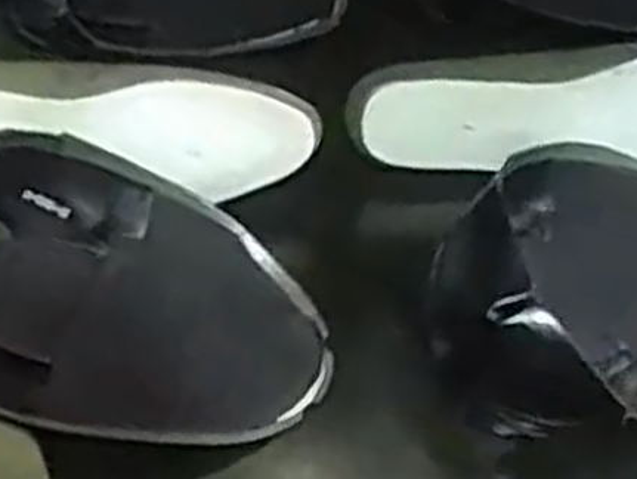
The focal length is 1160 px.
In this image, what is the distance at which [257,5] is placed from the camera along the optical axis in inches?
40.34

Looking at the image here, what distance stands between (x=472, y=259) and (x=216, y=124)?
20.2 centimetres

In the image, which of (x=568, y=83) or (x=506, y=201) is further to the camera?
(x=568, y=83)

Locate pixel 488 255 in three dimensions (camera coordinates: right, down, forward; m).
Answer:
(0.101, 0.009, 0.685)

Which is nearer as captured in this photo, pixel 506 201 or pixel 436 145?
pixel 506 201

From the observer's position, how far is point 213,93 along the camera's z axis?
767mm

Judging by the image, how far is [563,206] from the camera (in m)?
0.765

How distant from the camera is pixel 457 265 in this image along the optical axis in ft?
2.286

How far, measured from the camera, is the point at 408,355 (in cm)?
68.9

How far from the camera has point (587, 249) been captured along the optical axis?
756 mm

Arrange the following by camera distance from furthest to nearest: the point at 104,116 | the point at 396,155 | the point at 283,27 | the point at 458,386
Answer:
the point at 283,27 → the point at 396,155 → the point at 104,116 → the point at 458,386

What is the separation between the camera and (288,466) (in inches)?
26.47

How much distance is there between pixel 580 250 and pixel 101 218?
31.4cm

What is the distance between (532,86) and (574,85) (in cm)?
2.8

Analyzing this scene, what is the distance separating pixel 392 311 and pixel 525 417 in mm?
104

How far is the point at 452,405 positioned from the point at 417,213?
0.665 feet

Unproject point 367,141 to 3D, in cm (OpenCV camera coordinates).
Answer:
(3.5, -7.0, 82.6)

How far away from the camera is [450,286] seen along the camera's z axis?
2.247 ft

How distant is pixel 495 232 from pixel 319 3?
0.381m

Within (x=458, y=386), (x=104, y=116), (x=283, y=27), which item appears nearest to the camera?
(x=458, y=386)

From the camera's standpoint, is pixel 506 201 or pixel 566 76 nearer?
pixel 506 201

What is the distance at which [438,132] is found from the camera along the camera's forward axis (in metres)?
0.808

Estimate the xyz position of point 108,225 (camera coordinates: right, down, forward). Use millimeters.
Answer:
(-133, -9, 742)
